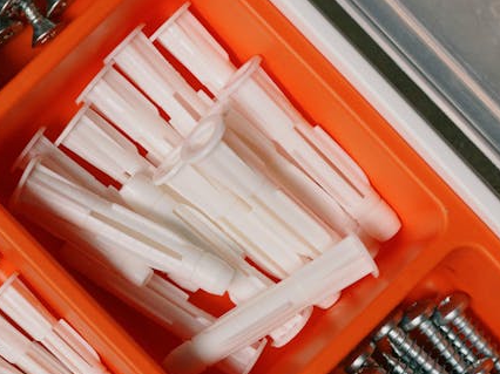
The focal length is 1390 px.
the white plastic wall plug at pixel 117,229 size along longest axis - 4.2 cm
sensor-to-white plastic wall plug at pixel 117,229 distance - 25.1 cm
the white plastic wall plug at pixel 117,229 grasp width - 0.8 cm
